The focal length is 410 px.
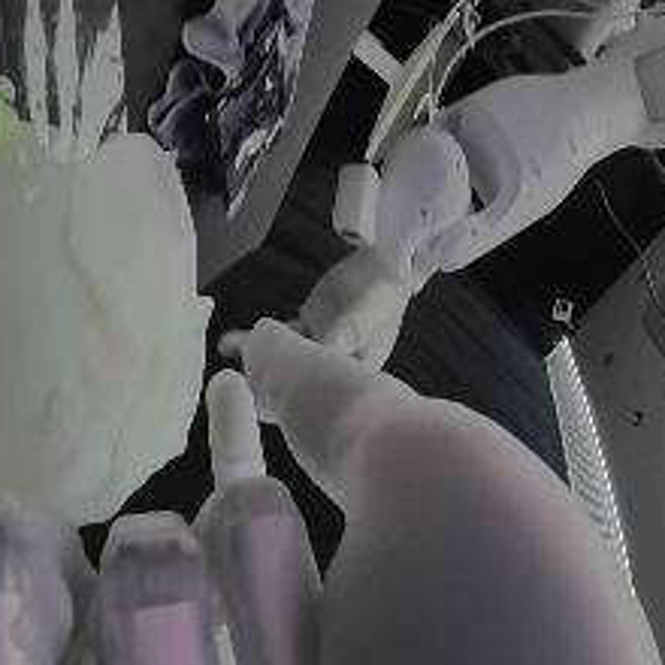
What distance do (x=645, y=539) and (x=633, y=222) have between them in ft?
5.882

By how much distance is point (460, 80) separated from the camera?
2168mm

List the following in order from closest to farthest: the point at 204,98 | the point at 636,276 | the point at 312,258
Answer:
the point at 204,98, the point at 312,258, the point at 636,276

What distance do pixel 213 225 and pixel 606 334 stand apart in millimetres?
2711

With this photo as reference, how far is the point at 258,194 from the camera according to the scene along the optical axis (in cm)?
64.3

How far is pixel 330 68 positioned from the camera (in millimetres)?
610

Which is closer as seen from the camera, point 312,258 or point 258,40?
point 258,40

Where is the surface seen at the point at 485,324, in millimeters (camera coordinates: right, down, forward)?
(924, -65, 2417)

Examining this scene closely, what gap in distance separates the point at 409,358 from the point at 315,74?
1140mm

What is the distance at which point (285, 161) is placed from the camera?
0.673m

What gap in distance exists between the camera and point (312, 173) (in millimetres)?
2081

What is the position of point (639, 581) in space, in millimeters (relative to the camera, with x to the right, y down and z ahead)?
(1306, 744, 1268)

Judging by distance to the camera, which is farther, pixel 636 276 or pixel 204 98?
pixel 636 276

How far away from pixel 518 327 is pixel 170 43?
117.87 inches

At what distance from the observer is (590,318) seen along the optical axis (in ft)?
8.730

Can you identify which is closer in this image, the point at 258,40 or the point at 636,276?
the point at 258,40

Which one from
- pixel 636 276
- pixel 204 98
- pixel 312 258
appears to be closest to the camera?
pixel 204 98

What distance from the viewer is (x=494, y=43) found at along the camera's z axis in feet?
6.426

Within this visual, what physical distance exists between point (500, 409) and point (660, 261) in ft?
4.946

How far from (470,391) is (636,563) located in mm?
981

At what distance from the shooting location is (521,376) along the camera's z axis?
2.371 metres

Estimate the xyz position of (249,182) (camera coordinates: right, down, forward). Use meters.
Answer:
(-0.099, -0.148, 0.492)

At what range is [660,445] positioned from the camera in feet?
5.089
